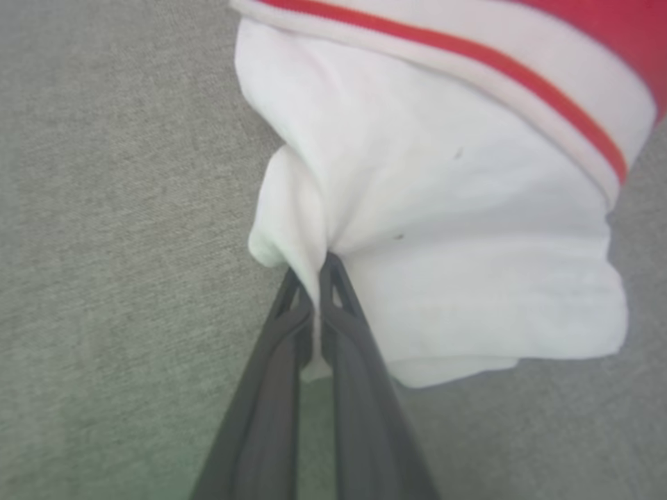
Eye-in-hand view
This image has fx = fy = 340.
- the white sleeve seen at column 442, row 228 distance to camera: 4.1 inches
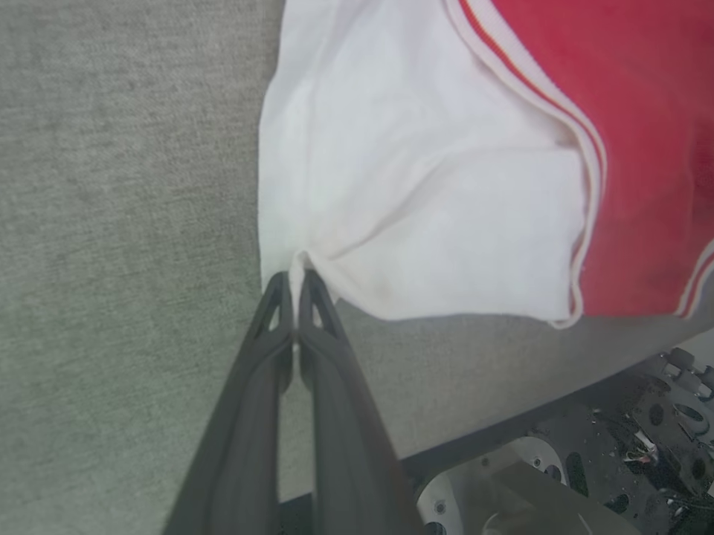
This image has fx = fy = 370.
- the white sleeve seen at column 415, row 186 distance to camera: 4.8 inches
